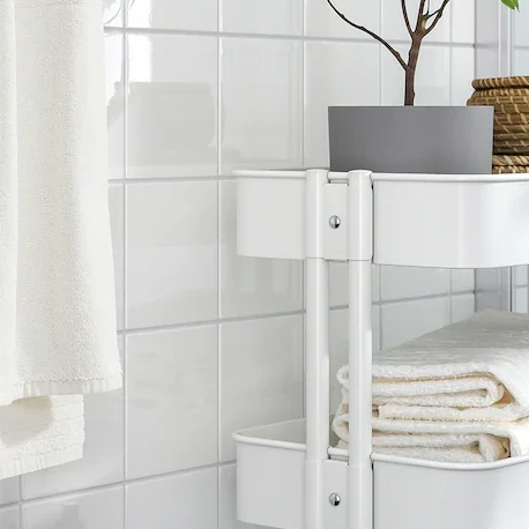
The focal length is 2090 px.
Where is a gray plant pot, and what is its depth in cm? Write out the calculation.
Position in the image: (411, 139)
Edge pixels: (328, 138), (492, 141)
Span in the image = √((492 - 328)² + (141 - 138)²) = 164 px
True span ≈ 17.4 cm
Depth = focal length × true span / span in the image = 2090 × 17.4 / 164 = 221.7 cm
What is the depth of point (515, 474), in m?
2.163
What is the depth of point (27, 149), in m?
2.006
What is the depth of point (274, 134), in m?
2.479
